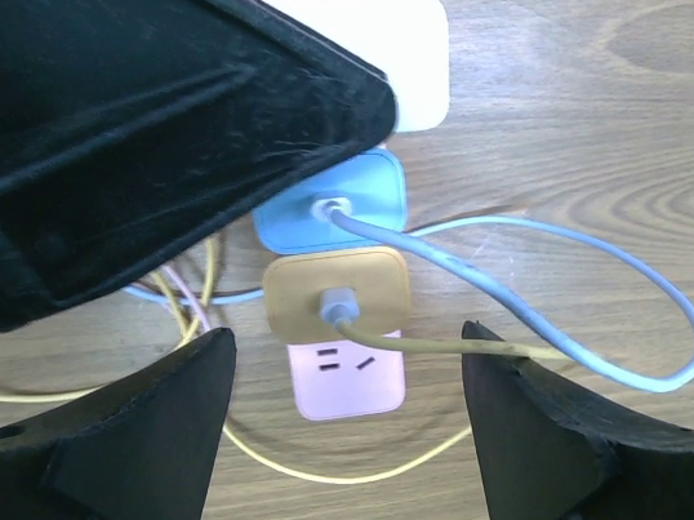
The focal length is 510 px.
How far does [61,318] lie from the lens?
0.220 metres

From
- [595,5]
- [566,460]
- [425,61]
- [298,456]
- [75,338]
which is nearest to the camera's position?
[566,460]

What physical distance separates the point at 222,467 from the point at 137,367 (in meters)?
0.063

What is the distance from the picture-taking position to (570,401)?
8.5 cm

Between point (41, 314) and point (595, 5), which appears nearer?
point (41, 314)

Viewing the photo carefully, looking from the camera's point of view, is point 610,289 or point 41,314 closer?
point 41,314

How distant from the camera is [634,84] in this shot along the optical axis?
208 mm

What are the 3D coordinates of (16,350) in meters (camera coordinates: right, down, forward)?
(-0.143, 0.039, 0.222)

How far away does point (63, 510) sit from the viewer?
0.218 ft

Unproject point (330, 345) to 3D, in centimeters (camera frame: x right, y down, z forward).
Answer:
(-0.6, 3.3, 19.6)

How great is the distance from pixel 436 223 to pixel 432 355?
61 millimetres

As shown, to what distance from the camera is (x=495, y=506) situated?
0.111 m

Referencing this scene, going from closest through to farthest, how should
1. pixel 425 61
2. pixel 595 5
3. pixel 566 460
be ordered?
pixel 566 460, pixel 425 61, pixel 595 5

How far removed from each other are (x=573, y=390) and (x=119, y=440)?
3.10 inches

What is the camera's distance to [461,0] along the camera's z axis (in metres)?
0.197

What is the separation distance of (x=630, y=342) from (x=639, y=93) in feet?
0.373

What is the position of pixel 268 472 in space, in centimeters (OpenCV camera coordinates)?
(-3.8, 10.3, 24.5)

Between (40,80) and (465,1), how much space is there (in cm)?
16.6

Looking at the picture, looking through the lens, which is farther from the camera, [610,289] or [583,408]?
[610,289]

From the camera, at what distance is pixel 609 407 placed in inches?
3.30

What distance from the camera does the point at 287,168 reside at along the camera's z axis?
4.18 inches

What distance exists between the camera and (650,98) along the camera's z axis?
0.209 meters

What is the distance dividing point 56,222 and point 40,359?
0.554 feet
